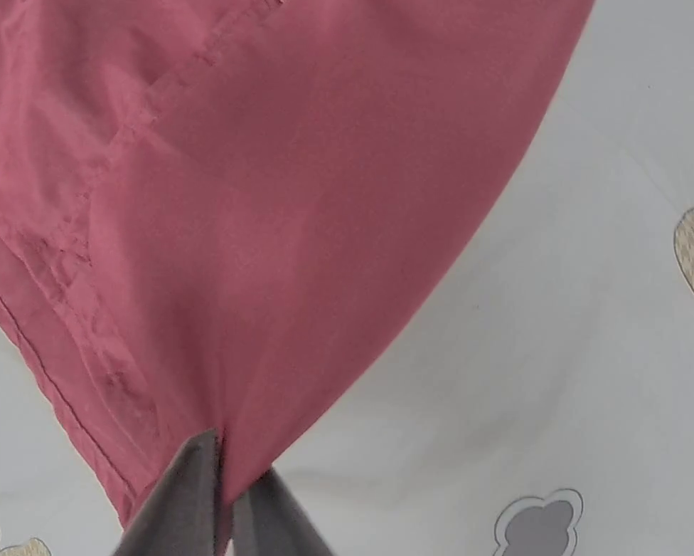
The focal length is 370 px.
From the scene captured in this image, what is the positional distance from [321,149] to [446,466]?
0.124 m

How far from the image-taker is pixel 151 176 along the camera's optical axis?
11.5 cm

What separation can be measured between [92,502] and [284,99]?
18.3 centimetres

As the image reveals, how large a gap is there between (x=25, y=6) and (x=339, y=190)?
0.605 feet

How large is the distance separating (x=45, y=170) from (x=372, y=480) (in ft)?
0.585

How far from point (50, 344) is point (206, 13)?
0.515 feet

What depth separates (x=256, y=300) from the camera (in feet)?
0.391

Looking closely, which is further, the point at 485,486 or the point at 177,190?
the point at 485,486

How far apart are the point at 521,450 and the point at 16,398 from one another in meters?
0.212

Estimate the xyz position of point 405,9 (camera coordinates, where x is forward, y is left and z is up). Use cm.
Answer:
(13.5, -3.1, 10.8)

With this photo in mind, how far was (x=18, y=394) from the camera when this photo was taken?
11.5cm

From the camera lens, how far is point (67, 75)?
0.370 feet

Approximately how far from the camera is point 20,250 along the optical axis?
4.39 inches

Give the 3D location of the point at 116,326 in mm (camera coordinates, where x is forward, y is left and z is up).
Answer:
(112, 79, -19)

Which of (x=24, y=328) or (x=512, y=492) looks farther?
(x=512, y=492)

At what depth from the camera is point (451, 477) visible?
0.135 meters

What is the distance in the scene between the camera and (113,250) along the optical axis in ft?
0.362

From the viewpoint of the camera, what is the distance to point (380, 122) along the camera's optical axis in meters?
0.130

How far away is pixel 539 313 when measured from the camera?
14.2 cm

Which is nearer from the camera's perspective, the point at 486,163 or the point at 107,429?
the point at 107,429

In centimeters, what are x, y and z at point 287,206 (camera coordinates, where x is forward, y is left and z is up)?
(12.3, 1.9, 2.4)
